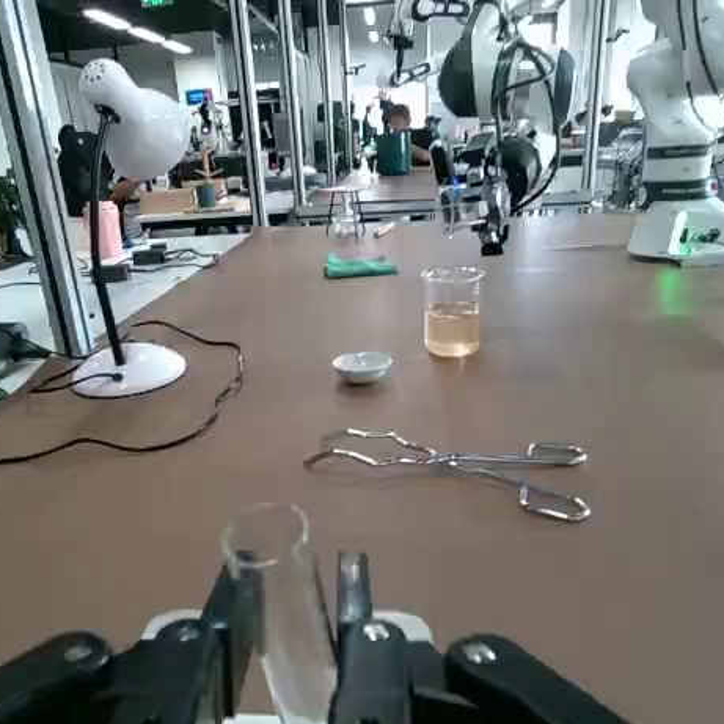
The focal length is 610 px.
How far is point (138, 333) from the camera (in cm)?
94.5
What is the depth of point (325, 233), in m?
1.795
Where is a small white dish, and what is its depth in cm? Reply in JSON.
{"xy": [365, 368], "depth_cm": 68.3}
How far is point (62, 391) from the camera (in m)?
0.740
